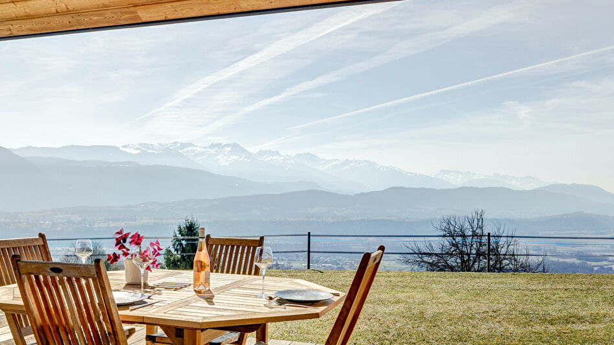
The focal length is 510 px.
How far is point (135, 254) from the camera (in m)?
2.609
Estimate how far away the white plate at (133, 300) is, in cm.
224.4
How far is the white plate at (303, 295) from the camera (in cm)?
227.7
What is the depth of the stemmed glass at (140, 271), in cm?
260.9
